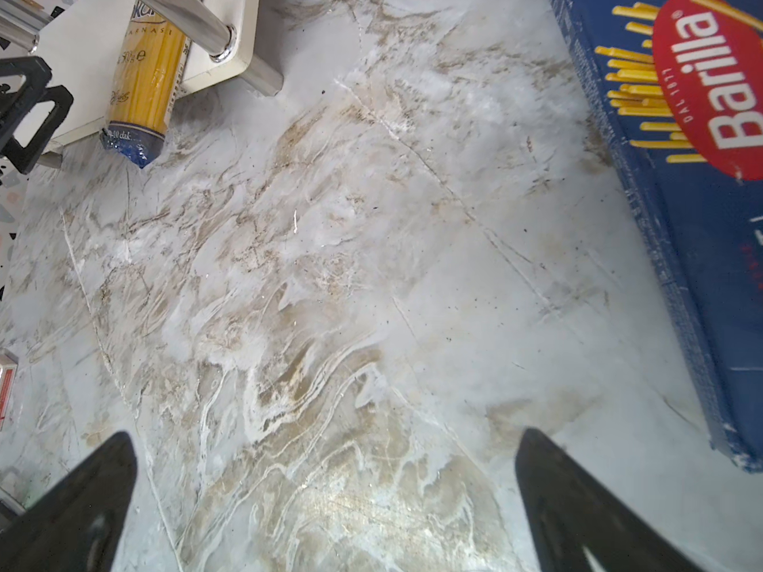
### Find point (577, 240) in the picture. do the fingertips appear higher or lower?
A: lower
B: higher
A: lower

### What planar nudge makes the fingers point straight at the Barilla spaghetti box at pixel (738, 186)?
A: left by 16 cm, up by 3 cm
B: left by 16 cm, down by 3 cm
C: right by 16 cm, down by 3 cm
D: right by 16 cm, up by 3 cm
D: right by 16 cm, up by 3 cm

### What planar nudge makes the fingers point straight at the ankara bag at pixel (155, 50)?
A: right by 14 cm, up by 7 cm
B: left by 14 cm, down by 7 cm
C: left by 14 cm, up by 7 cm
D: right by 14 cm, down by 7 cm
C: left by 14 cm, up by 7 cm

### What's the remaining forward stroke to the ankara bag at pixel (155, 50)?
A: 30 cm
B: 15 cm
A: 30 cm

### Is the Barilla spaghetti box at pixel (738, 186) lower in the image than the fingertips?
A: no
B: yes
A: no

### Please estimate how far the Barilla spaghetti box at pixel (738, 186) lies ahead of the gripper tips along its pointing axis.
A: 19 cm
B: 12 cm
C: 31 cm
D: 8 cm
D: 8 cm

